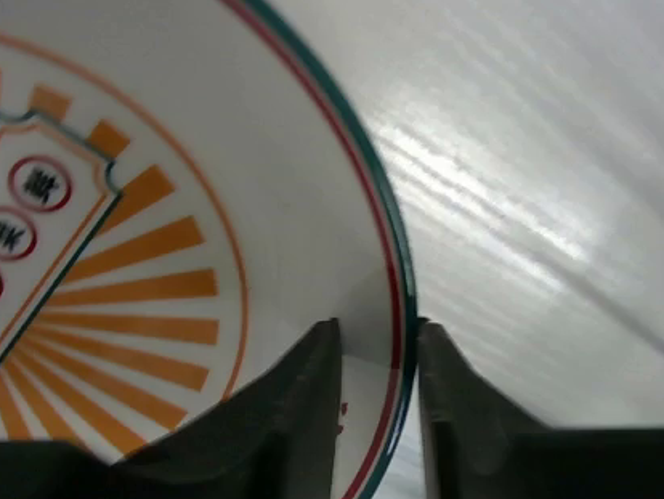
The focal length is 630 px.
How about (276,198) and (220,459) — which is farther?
(276,198)

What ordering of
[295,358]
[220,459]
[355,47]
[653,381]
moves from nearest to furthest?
[220,459] → [295,358] → [355,47] → [653,381]

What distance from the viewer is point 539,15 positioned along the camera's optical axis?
142mm

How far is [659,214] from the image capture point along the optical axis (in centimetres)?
16.3

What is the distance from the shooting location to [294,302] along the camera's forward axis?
6.23 inches

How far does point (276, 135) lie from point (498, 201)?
58 millimetres

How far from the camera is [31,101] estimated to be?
0.14 metres

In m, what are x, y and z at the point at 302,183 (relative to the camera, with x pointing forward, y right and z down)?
(0.147, -0.007, -0.015)

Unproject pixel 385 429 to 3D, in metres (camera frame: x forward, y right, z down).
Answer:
(0.174, 0.015, 0.050)

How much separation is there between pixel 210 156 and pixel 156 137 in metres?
0.01

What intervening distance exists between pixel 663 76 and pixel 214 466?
0.14m

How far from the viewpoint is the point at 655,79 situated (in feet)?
0.49

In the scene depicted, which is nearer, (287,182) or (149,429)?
(287,182)

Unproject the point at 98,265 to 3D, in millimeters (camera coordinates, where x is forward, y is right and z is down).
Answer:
(150, -53, 4)

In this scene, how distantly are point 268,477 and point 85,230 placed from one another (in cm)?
9.7

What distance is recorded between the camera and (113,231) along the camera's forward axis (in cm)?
14.7

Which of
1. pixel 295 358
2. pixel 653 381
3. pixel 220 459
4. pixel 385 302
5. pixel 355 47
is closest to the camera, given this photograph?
pixel 220 459

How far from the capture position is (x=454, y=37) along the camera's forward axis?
0.14 m

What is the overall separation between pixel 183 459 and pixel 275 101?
0.287ft

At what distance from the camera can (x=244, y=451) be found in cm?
7.4

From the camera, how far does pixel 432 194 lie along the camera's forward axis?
0.15 meters

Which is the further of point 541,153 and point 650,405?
point 650,405
